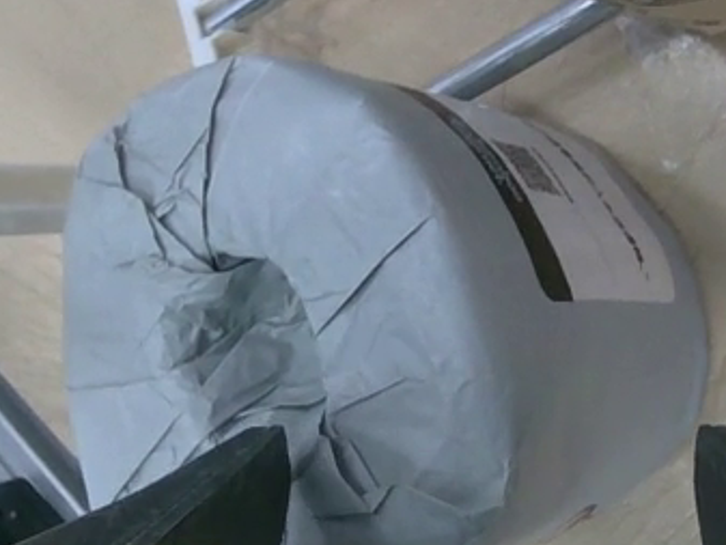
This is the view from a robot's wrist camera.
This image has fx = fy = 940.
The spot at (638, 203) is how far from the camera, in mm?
approx. 223 mm
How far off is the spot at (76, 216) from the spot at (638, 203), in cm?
approx. 12.7 cm
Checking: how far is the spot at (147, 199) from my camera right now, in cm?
approx. 18.1 cm
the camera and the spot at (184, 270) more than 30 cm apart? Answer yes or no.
no
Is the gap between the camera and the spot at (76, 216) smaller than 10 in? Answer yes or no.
yes
